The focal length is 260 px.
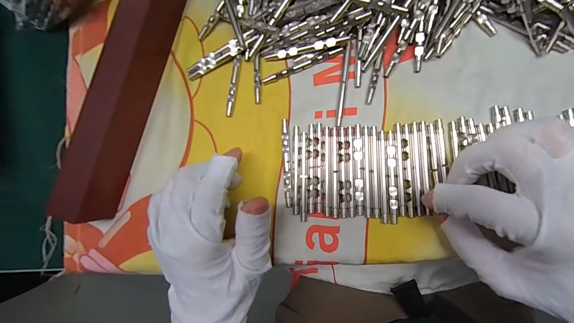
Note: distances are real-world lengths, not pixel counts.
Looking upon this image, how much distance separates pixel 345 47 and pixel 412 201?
0.129 metres

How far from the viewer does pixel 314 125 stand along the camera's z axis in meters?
0.207

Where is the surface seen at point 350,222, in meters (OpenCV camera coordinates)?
(0.048, 0.046, 0.199)

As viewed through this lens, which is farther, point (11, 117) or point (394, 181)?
point (11, 117)

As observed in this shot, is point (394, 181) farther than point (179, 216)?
Yes

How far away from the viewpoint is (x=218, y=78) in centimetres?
22.1

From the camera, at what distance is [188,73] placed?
0.223 metres

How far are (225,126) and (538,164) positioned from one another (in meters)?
0.199

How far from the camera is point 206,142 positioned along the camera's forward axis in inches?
8.59

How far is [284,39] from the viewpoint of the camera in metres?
0.209

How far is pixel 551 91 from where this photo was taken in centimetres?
18.9

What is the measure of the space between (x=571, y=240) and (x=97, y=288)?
1454 mm

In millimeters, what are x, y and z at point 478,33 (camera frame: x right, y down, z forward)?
(144, -96, 198)

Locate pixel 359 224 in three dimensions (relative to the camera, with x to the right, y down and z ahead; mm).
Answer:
(55, 47, 198)

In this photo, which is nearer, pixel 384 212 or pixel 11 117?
pixel 384 212

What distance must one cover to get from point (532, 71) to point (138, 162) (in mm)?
313

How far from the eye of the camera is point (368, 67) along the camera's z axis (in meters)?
0.205

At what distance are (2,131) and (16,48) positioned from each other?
93 millimetres

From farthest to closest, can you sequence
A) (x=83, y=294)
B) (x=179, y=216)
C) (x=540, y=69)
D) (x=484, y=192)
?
(x=83, y=294) > (x=540, y=69) > (x=179, y=216) > (x=484, y=192)

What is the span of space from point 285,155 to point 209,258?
92 millimetres

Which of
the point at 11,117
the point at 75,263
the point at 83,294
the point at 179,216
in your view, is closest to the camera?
the point at 179,216

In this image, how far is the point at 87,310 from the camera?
107.1cm

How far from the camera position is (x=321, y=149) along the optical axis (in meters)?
0.204
